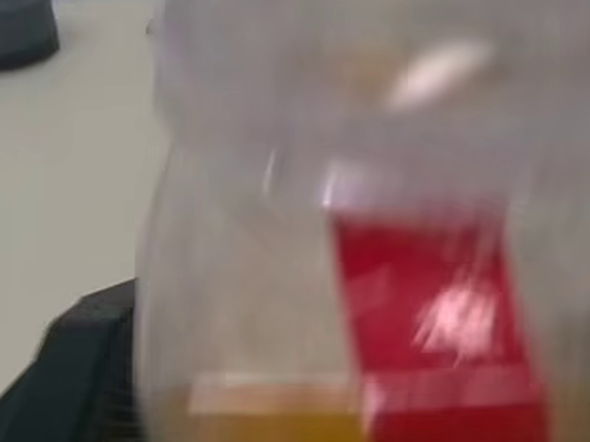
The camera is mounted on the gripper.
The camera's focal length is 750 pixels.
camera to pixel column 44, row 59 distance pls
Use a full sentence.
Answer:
Seen from the camera, pixel column 44, row 59 lies at a depth of 41.2 centimetres.
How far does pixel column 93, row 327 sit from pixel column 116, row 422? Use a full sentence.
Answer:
From pixel column 116, row 422 to pixel column 93, row 327 it is 1.1 centimetres.
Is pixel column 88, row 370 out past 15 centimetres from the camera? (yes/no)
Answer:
no
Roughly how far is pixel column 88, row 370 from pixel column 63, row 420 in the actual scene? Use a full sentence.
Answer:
The distance of pixel column 88, row 370 from pixel column 63, row 420 is about 0.6 centimetres.
